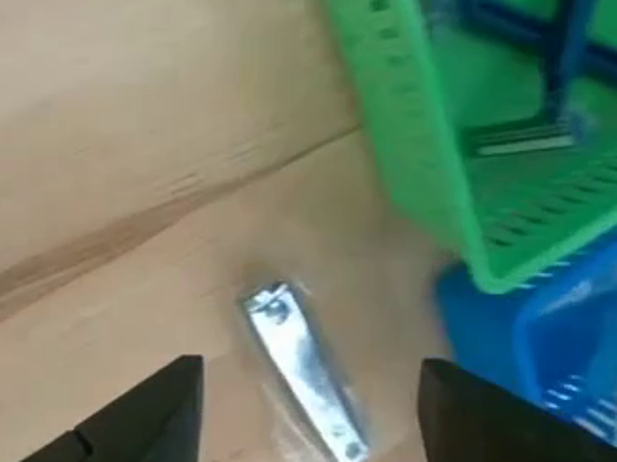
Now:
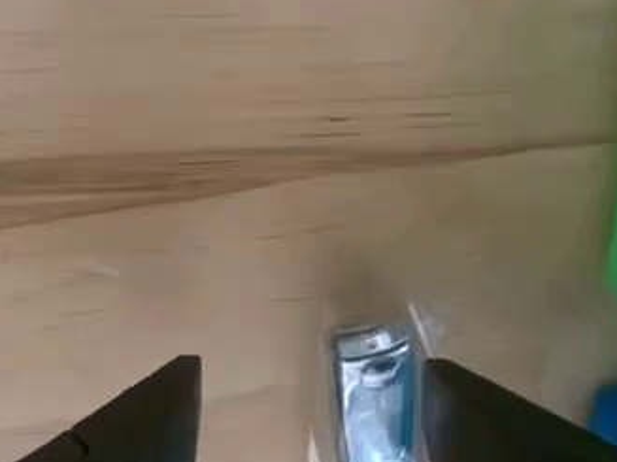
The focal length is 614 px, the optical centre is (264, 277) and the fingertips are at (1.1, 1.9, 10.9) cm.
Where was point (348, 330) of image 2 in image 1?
[247, 294]
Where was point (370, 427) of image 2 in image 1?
[290, 352]
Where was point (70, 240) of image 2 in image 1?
[62, 303]
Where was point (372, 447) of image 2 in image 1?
[298, 366]
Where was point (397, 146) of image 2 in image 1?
[233, 176]
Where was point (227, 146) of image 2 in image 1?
[134, 212]
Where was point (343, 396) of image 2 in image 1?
[264, 338]
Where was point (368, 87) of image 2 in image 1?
[200, 151]
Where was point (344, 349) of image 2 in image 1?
[249, 305]
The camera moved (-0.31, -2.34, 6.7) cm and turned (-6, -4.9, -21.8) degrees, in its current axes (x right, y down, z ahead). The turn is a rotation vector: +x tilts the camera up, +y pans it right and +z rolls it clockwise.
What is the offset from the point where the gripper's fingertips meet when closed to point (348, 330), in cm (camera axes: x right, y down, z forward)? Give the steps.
Same point in image 1: (247, 294)
Lens distortion: small
Without the rotation = (247, 294) rotated by (6, 4.9, 21.8) degrees = (305, 233)
Shift in y = 233 - 330 = -97 px
Pixels from centre = 233 - 277 = -44 px
Depth = (focal length * move down - pixels from centre * move ahead) / shift = (614 * (-2.34) - (-44) * 6.7) / (-97) = (-1436.76 - (-294.8)) / (-97) = -1141.96 / (-97) = 11.8 cm
Right of the camera = (x - centre x) * depth / focal length = (348 - 264) * 11.8 / 614 = 1.6 cm
Down from the camera = (y - centre y) * depth / focal length = (330 - 277) * 11.8 / 614 = 1.0 cm
From the fingertips = (right, down, depth) - fingertips = (1.6, 1.0, 11.8) - (1.1, 1.9, 10.9) = (0.5, -0.9, 0.9) cm
If I closed now, would that point be between the fingertips? maybe
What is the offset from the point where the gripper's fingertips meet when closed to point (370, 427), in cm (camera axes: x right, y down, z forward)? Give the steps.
Same point in image 1: (290, 352)
Lens distortion: small
Without the rotation = (290, 352) rotated by (6, 4.9, 21.8) degrees = (324, 303)
Shift in y = 303 - 427 = -124 px
Pixels from centre = 303 - 277 = 26 px
Depth = (focal length * move down - pixels from centre * move ahead) / shift = (614 * (-2.34) - 26 * 6.7) / (-124) = (-1436.76 - 174.2) / (-124) = -1610.96 / (-124) = 13.0 cm
Right of the camera = (x - centre x) * depth / focal length = (370 - 264) * 13.0 / 614 = 2.2 cm
Down from the camera = (y - centre y) * depth / focal length = (427 - 277) * 13.0 / 614 = 3.2 cm
From the fingertips = (right, down, depth) - fingertips = (2.2, 3.2, 13.0) - (1.1, 1.9, 10.9) = (1.1, 1.3, 2.1) cm
If I closed now, would that point be between the fingertips? no
